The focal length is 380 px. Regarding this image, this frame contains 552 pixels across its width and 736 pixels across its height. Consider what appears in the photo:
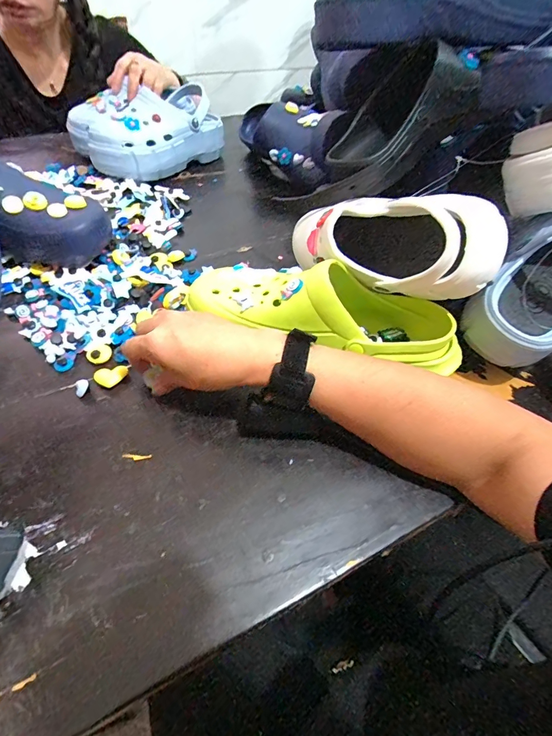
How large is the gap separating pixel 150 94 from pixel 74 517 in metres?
0.703

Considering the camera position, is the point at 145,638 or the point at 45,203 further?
the point at 45,203

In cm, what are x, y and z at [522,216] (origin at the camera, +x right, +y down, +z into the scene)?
(28.5, -17.5, 43.6)

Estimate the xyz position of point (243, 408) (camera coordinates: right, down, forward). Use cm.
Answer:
(-3.3, 4.1, 38.0)

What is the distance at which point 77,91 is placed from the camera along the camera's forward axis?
2.853 ft

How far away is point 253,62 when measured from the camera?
1.441m

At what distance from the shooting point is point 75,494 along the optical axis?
1.047 feet

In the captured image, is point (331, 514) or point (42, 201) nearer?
point (331, 514)

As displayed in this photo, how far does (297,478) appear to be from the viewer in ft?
1.121

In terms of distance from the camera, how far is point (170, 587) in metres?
0.280

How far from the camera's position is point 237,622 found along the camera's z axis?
0.893 ft

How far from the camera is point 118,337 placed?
41.7 centimetres

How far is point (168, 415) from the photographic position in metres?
0.374

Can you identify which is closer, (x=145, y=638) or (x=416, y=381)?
(x=145, y=638)

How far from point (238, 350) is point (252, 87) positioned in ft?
5.415

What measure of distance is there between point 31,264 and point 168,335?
31.2 cm

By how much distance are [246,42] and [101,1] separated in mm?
507

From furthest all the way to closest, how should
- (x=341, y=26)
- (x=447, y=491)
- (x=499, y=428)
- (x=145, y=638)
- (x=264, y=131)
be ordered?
(x=264, y=131) > (x=341, y=26) > (x=447, y=491) > (x=499, y=428) > (x=145, y=638)

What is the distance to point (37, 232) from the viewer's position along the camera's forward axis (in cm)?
44.9

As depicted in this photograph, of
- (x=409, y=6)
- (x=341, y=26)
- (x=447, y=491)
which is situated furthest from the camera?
(x=341, y=26)

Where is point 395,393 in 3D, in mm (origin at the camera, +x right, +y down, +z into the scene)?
(97, 21, 306)

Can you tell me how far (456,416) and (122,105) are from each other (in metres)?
0.759

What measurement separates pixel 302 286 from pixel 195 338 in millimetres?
120
